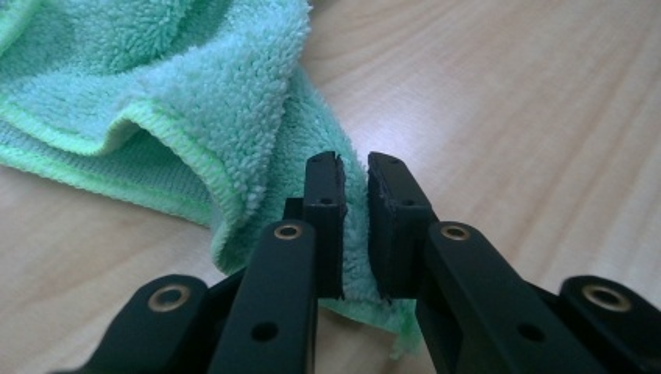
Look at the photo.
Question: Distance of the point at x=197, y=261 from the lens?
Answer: 10.6 cm

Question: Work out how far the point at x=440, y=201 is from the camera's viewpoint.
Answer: 11.6 cm

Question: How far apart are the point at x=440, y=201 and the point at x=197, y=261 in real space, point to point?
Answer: 8.2 cm

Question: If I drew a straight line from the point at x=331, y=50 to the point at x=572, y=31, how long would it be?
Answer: 10.7 cm

